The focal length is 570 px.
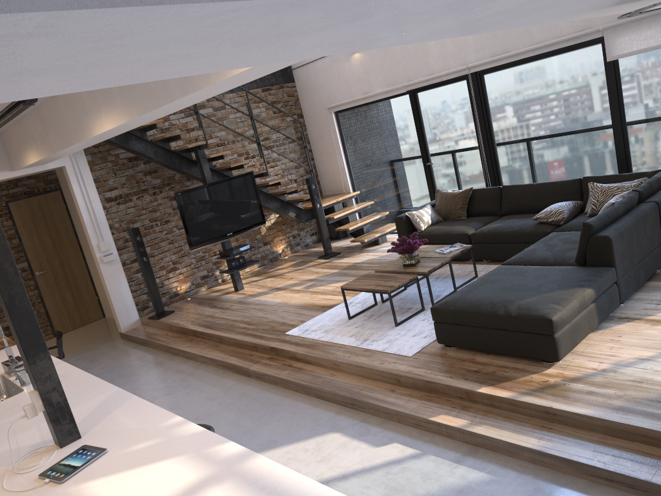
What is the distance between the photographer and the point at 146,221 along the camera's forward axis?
7.78 m

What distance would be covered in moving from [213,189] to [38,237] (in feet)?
10.2

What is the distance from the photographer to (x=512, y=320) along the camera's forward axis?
152 inches

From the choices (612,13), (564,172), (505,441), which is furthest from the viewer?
(564,172)

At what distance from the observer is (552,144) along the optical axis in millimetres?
6705

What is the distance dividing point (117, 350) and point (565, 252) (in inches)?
213

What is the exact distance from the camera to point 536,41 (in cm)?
637

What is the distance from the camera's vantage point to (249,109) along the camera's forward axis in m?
7.71

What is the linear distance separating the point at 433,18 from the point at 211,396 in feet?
14.1

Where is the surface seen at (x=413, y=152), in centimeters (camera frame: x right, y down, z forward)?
(119, -149, 821)

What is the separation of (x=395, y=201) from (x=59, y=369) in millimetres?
5850

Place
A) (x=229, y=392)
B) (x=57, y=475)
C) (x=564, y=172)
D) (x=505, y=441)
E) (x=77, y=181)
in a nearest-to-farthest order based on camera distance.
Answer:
(x=57, y=475) → (x=505, y=441) → (x=229, y=392) → (x=564, y=172) → (x=77, y=181)

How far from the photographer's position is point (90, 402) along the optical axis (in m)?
3.18

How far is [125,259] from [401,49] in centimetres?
463

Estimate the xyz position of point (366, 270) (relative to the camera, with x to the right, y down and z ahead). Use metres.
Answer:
(0.45, 0.18, 7.23)

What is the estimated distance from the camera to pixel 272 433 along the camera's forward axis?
13.9 feet

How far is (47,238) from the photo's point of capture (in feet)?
28.2

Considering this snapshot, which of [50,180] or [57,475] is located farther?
[50,180]

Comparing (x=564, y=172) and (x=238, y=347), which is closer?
(x=238, y=347)

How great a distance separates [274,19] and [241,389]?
14.6 ft

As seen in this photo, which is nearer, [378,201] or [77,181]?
[77,181]

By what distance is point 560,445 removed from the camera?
10.2 feet

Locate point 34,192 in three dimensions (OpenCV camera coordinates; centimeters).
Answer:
(-438, -96, 847)
